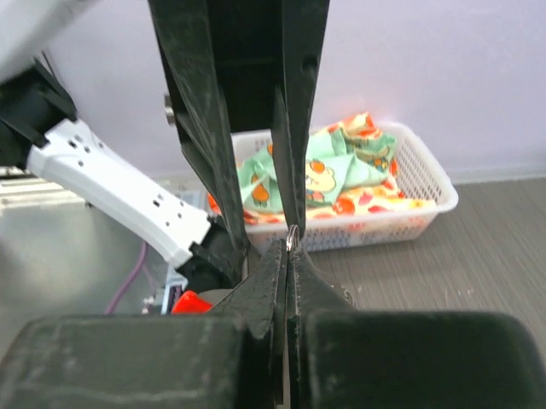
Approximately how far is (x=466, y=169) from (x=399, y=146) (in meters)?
0.217

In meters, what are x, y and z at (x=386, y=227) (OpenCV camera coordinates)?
(0.176, 0.036, 0.563)

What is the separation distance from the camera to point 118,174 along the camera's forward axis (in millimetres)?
415

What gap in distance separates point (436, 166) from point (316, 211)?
0.707ft

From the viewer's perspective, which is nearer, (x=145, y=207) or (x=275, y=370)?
(x=275, y=370)

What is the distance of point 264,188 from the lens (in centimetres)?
56.8

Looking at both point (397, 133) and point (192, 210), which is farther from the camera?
point (397, 133)

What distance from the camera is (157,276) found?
591mm

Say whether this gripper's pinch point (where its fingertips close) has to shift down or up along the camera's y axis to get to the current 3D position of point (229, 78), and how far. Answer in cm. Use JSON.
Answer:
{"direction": "up", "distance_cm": 7.9}

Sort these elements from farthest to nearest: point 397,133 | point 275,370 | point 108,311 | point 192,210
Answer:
point 397,133 > point 108,311 > point 192,210 > point 275,370

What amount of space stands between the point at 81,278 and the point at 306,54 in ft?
1.867

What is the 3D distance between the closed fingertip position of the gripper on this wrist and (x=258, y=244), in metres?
0.414

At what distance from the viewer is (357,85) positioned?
2.160 feet

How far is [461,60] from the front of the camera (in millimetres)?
634

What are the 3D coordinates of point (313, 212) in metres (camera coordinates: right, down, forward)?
(0.064, 0.013, 0.574)

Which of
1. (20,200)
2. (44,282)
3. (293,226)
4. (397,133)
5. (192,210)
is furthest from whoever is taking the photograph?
(20,200)

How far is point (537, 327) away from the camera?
485 millimetres

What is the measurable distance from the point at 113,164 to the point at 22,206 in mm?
438

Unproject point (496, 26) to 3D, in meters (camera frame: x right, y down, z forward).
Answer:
(0.378, -0.300, 0.598)

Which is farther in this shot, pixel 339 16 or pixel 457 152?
pixel 457 152

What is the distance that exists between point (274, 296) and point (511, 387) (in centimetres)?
6.5

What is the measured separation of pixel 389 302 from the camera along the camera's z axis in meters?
0.532

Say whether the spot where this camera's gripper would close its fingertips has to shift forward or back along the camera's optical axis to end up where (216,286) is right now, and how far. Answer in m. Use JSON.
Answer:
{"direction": "forward", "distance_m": 0.292}

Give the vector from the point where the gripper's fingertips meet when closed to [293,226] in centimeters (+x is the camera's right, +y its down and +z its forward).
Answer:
(0.4, -1.0, 2.5)

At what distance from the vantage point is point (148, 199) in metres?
0.424

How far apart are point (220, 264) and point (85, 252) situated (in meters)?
0.324

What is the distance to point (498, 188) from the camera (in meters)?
0.697
